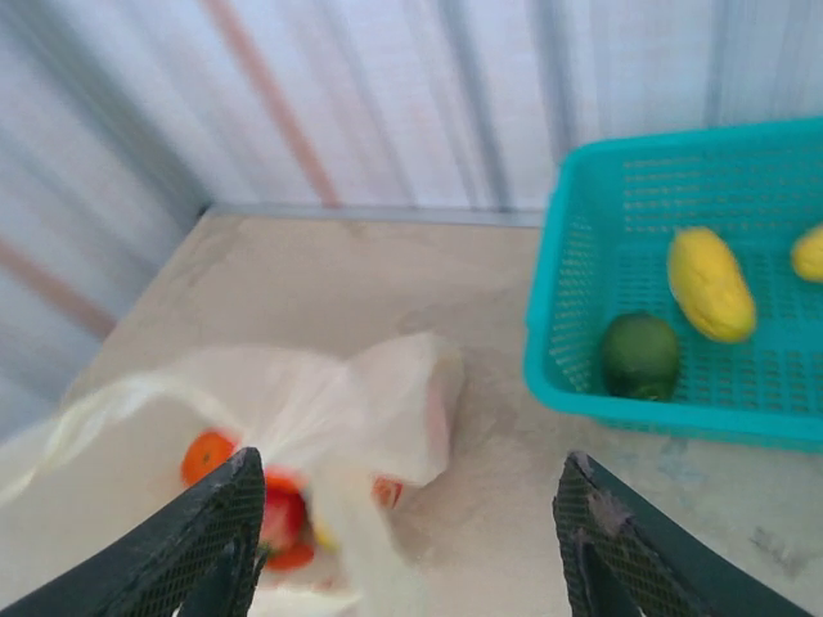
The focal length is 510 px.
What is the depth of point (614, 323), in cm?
39.0
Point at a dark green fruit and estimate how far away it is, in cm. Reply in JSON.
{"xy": [638, 346], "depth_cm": 37.0}
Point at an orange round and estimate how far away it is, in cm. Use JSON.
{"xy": [210, 450], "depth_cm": 43.9}
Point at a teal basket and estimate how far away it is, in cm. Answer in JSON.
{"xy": [747, 183], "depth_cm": 42.2}
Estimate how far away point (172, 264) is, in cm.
78.0
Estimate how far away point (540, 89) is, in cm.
47.4
